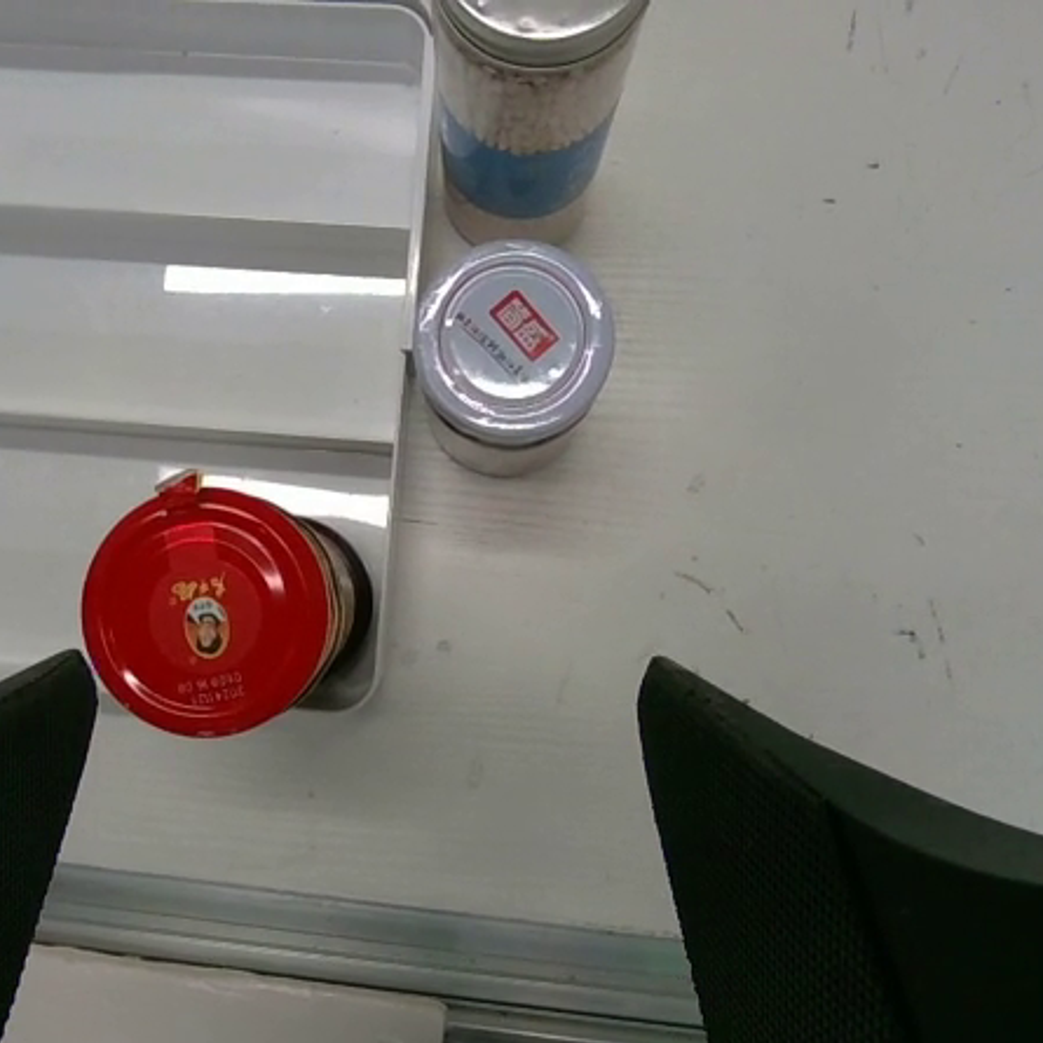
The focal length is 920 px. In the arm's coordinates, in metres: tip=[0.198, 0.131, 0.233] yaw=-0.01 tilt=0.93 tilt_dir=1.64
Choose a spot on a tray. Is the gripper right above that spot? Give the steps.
Tray: at (59, 258)
Spot straight below the gripper: (439, 639)
Gap right in the picture ≈ -0.161 m
Gap up in the picture ≈ 0.157 m
Picture right, in the arm's axes = (cos(yaw), sin(yaw)) = (cos(-0.01), sin(-0.01)) = (1.000, -0.010)
Picture up, in the arm's axes = (-sin(yaw), cos(yaw)) = (0.010, 1.000)
Move = gap right * picture right + gap up * picture up = -0.161 * (1.000, -0.010) + 0.157 * (0.010, 1.000) = (-0.159, 0.159) m
Target = tip + move = (0.198, 0.131) + (-0.159, 0.159) = (0.039, 0.290) m
Length of the move = sqrt((-0.159)^2 + 0.159^2) = 0.225 m
Lined up (within 0.02 m)? 0.225 >= 0.02, so no
